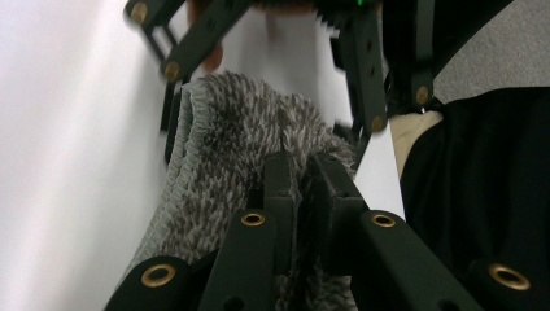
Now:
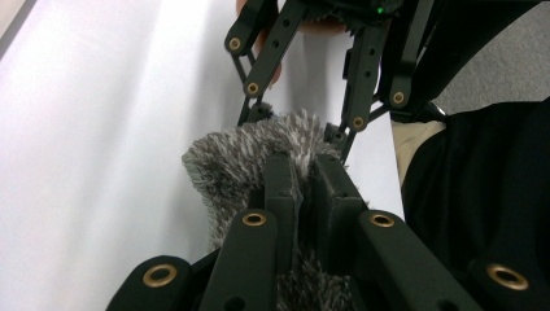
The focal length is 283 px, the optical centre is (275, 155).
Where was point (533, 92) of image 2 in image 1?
[521, 73]
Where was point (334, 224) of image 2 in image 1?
on the gripper
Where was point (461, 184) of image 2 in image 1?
[463, 183]
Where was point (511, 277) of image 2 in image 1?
on the gripper
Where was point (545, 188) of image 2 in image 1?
out of view
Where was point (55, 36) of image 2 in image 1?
out of view
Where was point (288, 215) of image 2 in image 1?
on the gripper
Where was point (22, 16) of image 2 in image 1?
out of view
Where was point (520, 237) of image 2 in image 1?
[531, 243]
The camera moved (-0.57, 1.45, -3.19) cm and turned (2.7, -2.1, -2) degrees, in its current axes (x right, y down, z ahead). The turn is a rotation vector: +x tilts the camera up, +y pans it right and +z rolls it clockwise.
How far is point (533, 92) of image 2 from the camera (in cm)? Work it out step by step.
Same point in image 1: (521, 73)
Lens distortion: small
With the camera's turn undone = (521, 73) rotated by (-2.7, 2.1, 2) degrees = (539, 94)
Disparity in x = 539 - 533 = 6 px, too small to triangulate
Depth ≈ 118.8 cm
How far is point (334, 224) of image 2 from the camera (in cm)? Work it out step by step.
Same point in image 1: it moves with the camera, so can't triangulate
Depth ≈ 7.5 cm
